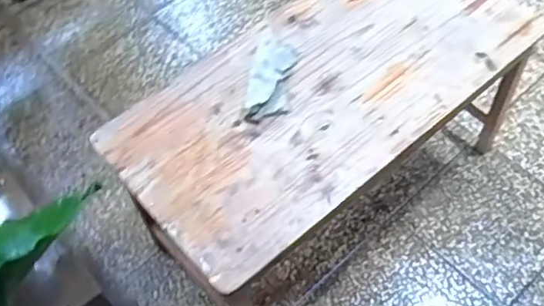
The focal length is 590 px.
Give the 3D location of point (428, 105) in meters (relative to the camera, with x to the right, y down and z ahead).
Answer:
(0.339, -0.102, 1.268)

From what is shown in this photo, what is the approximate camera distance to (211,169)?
1.22m

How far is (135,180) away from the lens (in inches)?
47.46

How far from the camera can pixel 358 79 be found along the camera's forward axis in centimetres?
130.9

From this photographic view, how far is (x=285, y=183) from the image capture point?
3.886 feet

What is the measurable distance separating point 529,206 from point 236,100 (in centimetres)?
92.3

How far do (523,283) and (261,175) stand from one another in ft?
2.68

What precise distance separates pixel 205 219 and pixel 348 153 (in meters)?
0.32

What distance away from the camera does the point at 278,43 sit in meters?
1.41

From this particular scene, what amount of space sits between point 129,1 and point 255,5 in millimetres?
476

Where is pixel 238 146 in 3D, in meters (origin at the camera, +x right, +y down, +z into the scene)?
(-0.070, -0.014, 1.241)

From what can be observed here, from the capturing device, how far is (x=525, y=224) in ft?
5.32

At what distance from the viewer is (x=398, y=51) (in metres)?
1.35

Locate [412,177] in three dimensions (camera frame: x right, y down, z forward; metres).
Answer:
(0.417, 0.073, 1.731)

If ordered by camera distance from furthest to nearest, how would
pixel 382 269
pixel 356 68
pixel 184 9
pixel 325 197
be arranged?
1. pixel 184 9
2. pixel 382 269
3. pixel 356 68
4. pixel 325 197

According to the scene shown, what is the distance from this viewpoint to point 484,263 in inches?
61.69

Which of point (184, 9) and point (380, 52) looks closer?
point (380, 52)

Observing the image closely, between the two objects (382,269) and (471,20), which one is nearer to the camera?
(471,20)

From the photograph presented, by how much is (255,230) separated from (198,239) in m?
0.11

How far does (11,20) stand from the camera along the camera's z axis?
86.82 inches

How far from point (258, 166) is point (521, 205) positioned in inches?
34.42

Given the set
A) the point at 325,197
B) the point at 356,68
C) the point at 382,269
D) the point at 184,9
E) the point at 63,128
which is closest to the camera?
the point at 325,197

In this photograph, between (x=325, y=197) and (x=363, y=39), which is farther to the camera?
(x=363, y=39)
